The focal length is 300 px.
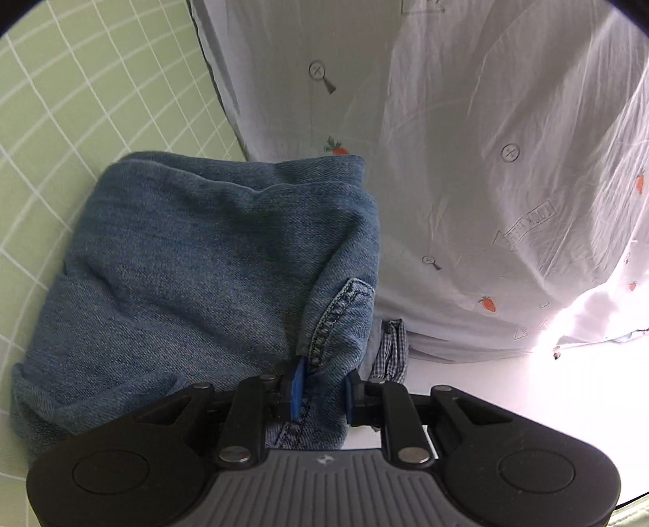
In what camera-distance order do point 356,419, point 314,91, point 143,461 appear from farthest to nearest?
point 314,91 → point 356,419 → point 143,461

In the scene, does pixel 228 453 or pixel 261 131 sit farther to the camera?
pixel 261 131

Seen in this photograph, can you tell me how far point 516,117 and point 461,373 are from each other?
84.1cm

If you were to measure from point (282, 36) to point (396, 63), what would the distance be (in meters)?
0.137

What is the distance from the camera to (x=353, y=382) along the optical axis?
0.115 m

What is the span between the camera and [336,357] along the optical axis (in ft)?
0.418

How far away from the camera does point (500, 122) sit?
0.273m

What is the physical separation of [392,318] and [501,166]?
1.568 feet

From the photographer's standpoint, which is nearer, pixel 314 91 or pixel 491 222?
pixel 314 91

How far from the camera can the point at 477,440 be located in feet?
0.199

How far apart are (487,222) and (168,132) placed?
45.8cm

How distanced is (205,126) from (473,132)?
13.24 inches

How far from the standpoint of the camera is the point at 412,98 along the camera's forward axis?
29.1cm

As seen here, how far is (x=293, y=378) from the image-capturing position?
11.1cm

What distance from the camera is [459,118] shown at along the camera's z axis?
0.950ft

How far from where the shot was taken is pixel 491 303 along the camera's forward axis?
0.615 m

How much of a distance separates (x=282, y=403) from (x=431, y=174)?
0.392 metres

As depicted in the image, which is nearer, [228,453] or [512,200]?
[228,453]

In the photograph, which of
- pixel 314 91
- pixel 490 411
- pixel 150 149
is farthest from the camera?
pixel 314 91

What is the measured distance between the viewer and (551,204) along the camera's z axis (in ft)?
1.130

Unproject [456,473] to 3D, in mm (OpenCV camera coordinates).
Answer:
(29, 36, 51)

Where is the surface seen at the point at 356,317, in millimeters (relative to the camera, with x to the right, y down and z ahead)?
(17, 8, 132)

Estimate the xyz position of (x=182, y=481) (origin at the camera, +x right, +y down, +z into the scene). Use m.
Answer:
(-0.027, 0.037, 0.049)
